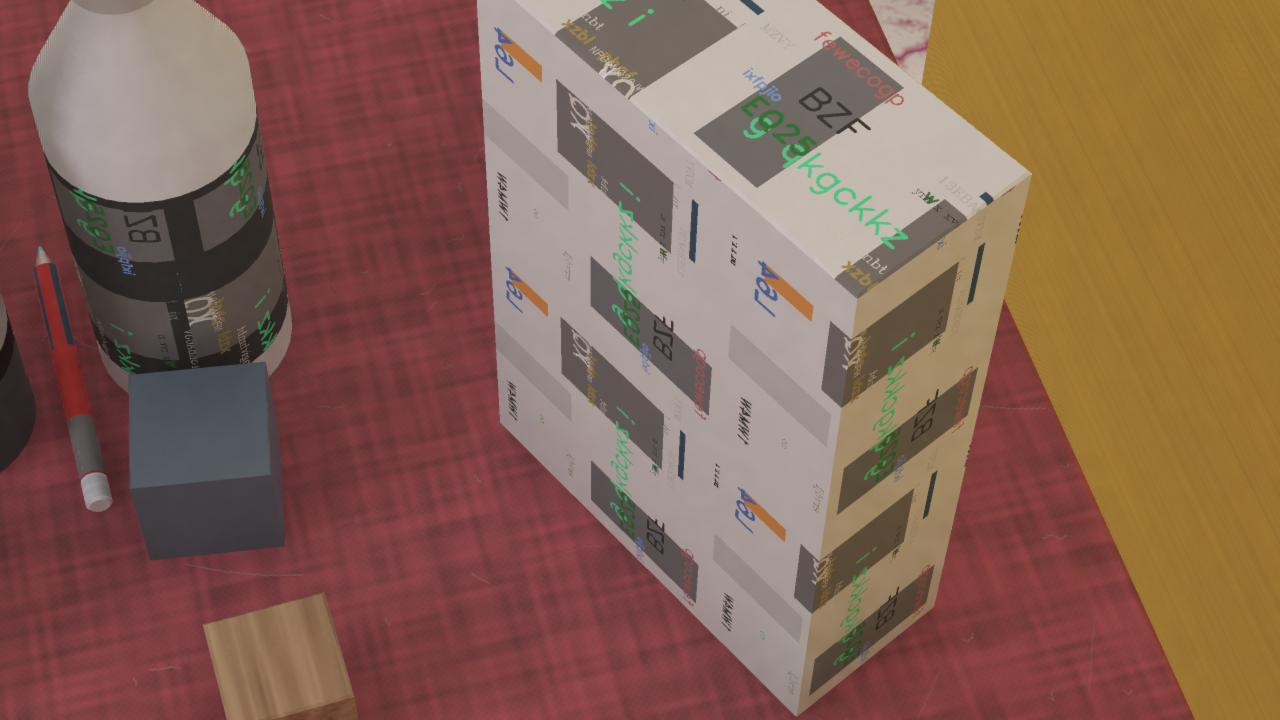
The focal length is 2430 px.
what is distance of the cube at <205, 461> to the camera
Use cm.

Roughly 77.1 centimetres

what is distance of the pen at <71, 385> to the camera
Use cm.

Roughly 83.0 centimetres

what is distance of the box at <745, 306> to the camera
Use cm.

Roughly 64.1 centimetres

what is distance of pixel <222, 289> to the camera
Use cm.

Roughly 79.1 centimetres

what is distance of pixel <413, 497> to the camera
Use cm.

Roughly 81.6 centimetres

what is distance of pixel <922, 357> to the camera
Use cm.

Roughly 64.6 centimetres

